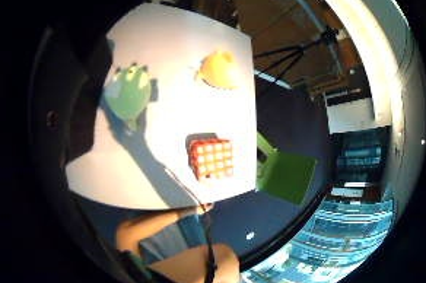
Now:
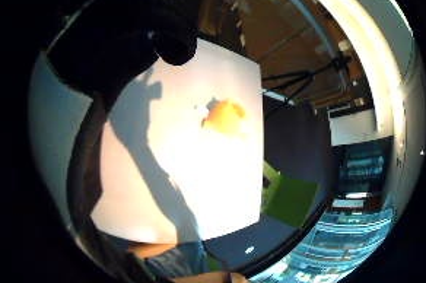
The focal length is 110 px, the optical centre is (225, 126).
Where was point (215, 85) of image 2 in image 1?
[207, 47]
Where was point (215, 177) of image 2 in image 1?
[207, 129]
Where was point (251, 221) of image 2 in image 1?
[248, 186]
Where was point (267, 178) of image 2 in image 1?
[263, 153]
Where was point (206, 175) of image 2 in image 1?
[198, 126]
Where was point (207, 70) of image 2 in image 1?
[200, 36]
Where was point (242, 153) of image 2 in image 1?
[235, 109]
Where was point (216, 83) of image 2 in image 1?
[208, 46]
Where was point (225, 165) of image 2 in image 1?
[218, 118]
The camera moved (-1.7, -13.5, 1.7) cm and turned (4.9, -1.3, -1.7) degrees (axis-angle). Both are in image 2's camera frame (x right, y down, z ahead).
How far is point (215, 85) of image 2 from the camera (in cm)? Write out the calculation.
In image 1: (207, 47)
Lens distortion: too large to triangulate
Depth ~ 39.5 cm
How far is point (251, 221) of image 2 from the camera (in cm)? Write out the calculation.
In image 1: (248, 186)
Lens distortion: too large to triangulate
Depth ~ 40.0 cm
